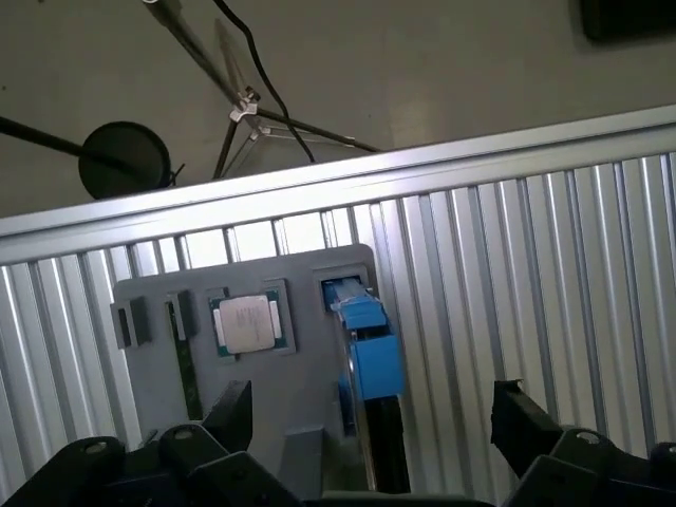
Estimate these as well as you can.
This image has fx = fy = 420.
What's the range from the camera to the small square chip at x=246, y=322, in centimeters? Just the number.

32

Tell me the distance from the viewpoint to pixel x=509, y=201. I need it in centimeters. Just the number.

35

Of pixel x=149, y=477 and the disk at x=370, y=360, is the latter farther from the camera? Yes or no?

Yes.

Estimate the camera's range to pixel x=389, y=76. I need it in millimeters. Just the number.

1162

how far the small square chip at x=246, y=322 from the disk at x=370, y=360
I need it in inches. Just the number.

7

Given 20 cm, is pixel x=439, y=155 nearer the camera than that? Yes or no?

No.

